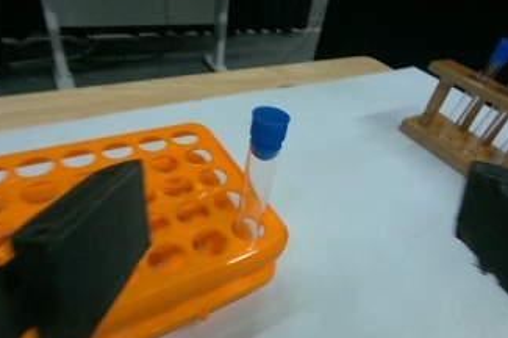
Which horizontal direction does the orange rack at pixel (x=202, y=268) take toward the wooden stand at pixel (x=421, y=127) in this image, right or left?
right
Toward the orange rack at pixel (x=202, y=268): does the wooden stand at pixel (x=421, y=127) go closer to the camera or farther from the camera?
closer
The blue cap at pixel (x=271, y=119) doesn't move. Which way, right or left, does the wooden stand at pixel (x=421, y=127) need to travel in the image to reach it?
left
